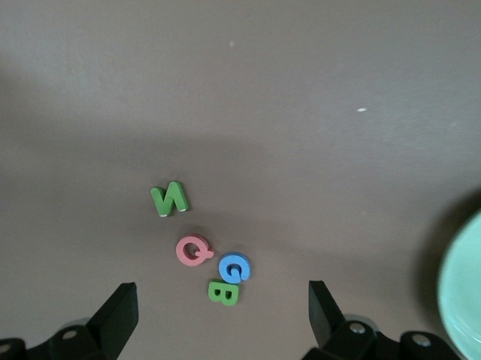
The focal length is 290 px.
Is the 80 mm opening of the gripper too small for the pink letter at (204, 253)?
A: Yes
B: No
B: No
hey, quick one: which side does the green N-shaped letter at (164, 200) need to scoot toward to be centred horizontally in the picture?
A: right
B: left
A: right
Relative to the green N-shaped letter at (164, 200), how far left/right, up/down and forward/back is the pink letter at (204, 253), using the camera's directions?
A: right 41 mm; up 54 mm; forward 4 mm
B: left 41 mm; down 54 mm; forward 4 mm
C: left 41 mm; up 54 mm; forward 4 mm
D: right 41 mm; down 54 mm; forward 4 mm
D: right 41 mm; down 54 mm; forward 4 mm
